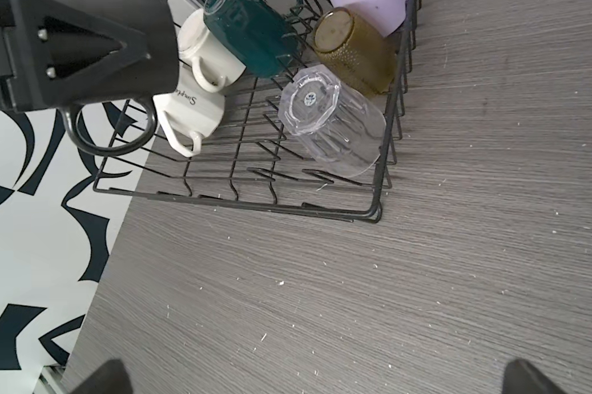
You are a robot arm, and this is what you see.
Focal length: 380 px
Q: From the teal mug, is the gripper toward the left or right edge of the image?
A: Right
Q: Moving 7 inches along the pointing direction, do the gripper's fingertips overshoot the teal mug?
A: No
